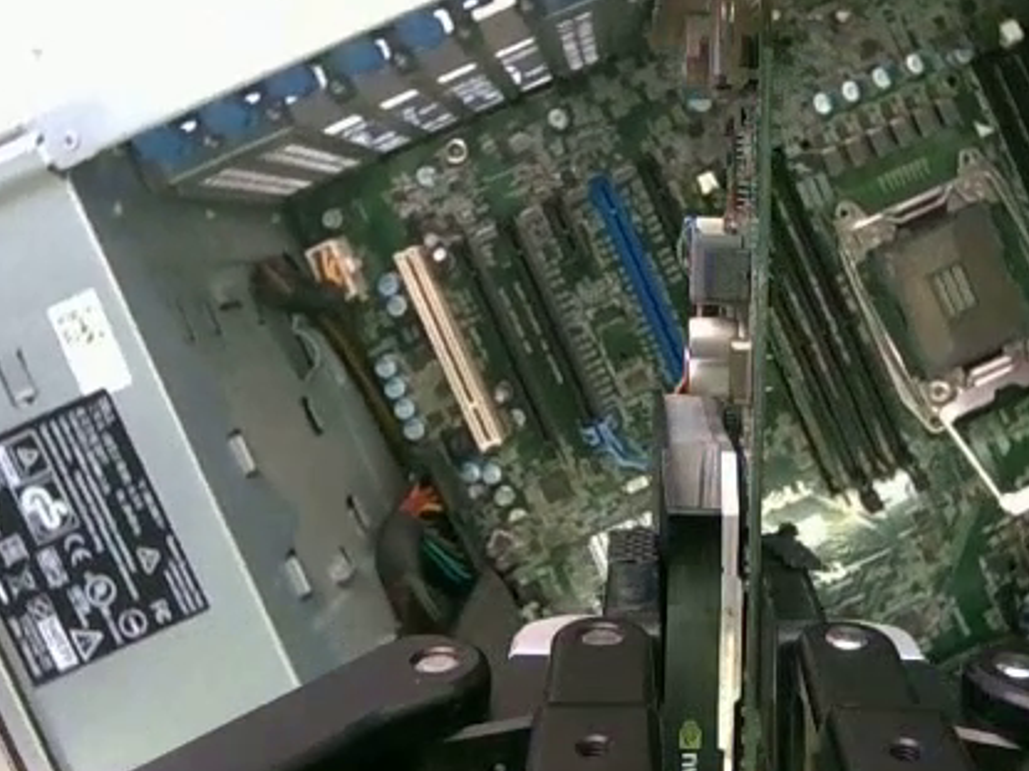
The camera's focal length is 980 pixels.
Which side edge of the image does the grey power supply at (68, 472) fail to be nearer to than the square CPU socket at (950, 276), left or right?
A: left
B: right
B
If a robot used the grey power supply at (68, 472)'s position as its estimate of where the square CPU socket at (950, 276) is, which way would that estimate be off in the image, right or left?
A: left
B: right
A
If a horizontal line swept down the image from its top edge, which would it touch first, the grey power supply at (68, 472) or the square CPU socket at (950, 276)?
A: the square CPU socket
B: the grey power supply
A
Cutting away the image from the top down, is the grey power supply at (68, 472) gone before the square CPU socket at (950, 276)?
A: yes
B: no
B
